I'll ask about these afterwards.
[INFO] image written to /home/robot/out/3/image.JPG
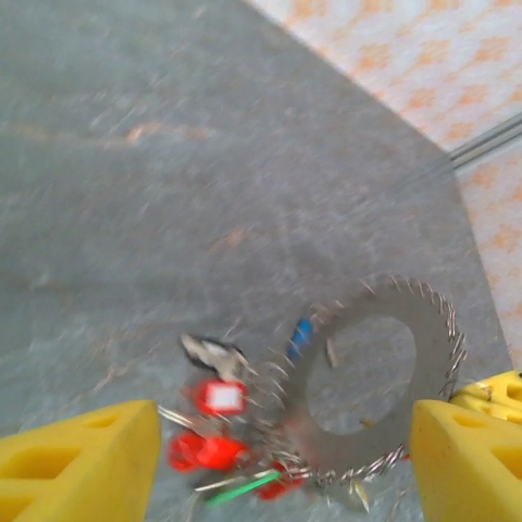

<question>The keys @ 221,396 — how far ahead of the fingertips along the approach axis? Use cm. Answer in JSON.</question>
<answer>{"answer_cm": 15.1}</answer>
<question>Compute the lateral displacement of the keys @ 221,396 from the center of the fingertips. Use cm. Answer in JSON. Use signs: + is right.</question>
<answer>{"right_cm": -4.2}</answer>
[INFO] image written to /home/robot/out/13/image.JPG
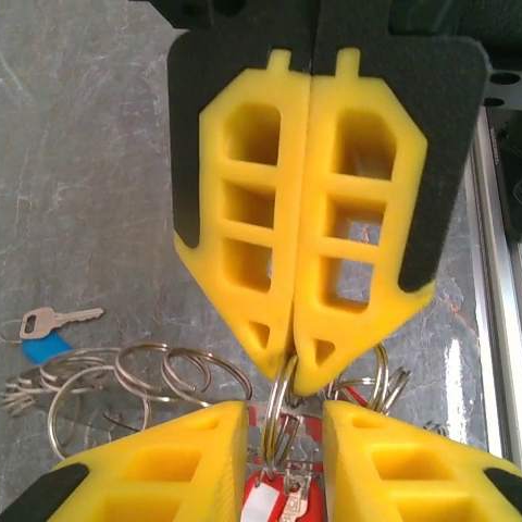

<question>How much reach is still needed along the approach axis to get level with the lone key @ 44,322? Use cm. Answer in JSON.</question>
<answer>{"answer_cm": 17.0}</answer>
